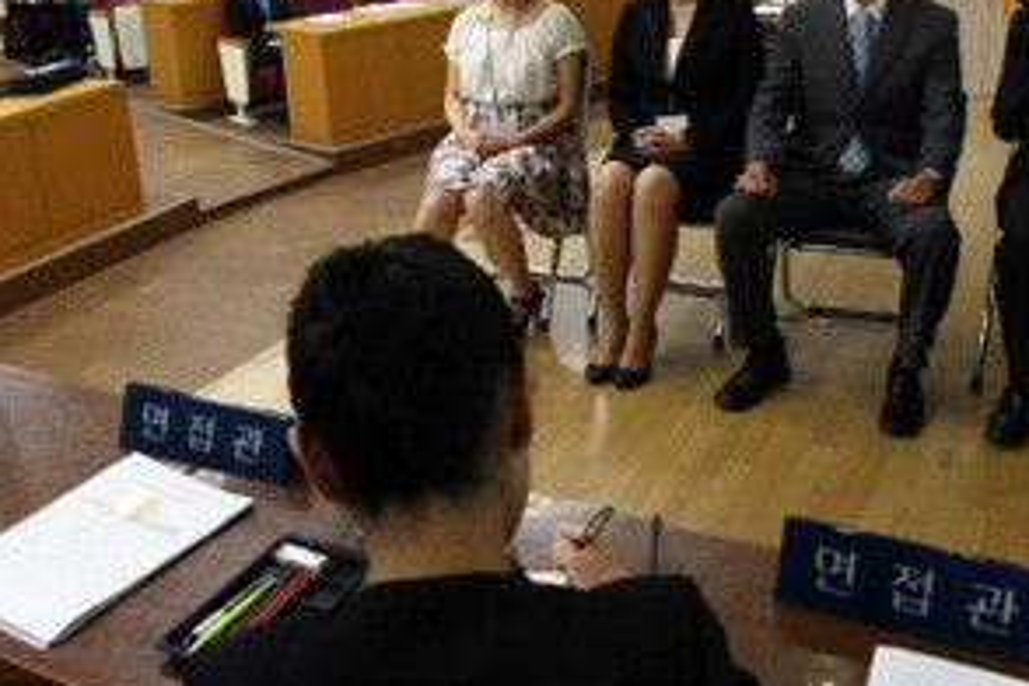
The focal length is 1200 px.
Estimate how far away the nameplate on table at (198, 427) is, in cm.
166.1
